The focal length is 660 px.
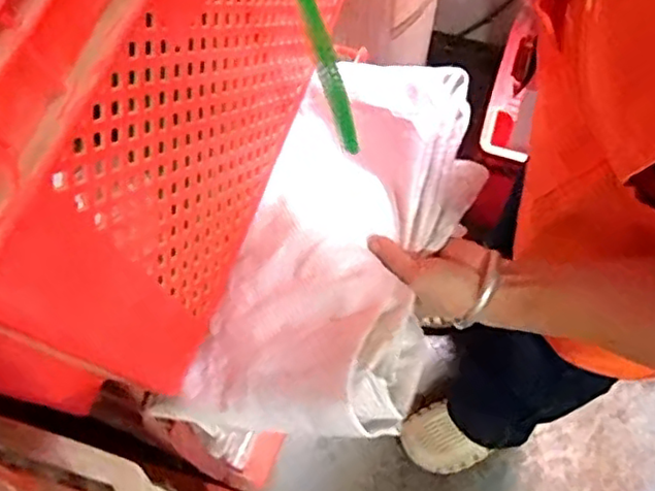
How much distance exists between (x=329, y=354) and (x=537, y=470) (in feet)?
2.998

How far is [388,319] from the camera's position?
1.494 feet

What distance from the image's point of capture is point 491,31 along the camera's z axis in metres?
1.546

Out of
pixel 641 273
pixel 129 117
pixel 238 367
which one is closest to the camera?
pixel 129 117

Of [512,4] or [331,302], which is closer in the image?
[331,302]

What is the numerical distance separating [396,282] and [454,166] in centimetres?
12.7

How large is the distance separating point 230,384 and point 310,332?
0.241ft

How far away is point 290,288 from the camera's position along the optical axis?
1.625ft

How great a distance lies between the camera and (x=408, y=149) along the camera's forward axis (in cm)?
53.1

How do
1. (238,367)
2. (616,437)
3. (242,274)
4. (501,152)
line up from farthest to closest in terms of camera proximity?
(616,437), (501,152), (242,274), (238,367)

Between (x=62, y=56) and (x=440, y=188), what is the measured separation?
0.325 m

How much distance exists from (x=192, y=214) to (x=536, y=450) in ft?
3.233

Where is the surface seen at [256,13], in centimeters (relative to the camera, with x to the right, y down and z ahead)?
(-5.2, -16.9, 48.2)

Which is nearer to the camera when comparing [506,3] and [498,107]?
[498,107]

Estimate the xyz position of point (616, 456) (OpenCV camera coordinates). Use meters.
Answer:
(0.531, 0.388, 1.203)

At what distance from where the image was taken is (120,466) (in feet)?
1.385

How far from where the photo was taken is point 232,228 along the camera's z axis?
0.521 metres

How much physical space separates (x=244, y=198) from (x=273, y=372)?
150 mm

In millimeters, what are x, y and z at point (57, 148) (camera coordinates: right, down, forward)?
(-128, -46, 316)

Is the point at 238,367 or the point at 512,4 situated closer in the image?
the point at 238,367

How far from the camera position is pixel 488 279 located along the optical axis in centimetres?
49.7

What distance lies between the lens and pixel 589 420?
1.235 m

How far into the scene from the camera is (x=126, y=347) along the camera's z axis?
16.95 inches
